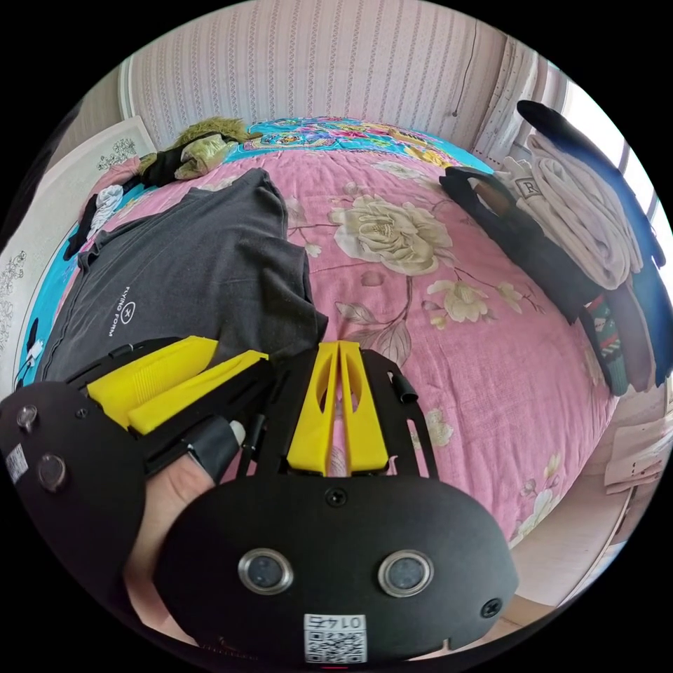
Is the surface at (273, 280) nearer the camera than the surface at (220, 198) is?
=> yes
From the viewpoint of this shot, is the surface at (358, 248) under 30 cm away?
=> yes
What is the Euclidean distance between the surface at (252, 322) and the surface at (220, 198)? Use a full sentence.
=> distance from the surface at (252, 322) to the surface at (220, 198) is roughly 24.2 cm
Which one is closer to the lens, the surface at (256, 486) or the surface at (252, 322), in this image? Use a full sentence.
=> Of the surface at (256, 486) and the surface at (252, 322), the one in front from the camera's view is the surface at (256, 486).
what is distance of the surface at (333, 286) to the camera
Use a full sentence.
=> Along the camera's viewing axis, the surface at (333, 286) is 19.3 cm out.
